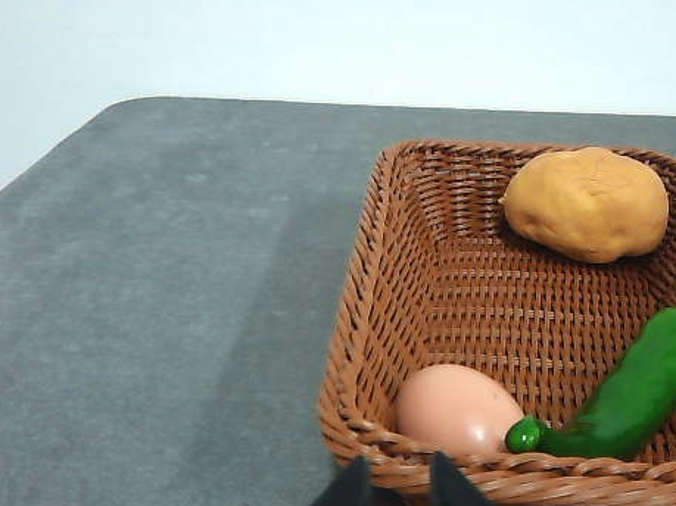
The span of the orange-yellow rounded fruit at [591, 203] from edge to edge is 64 mm.
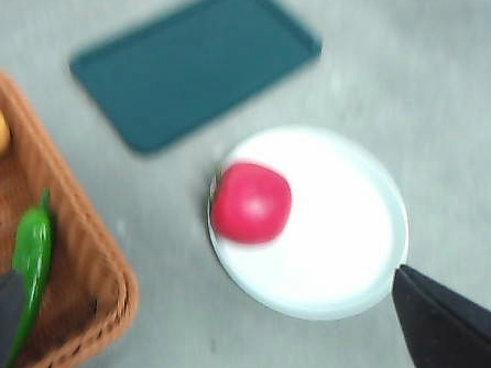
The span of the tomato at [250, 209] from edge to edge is 67 mm.
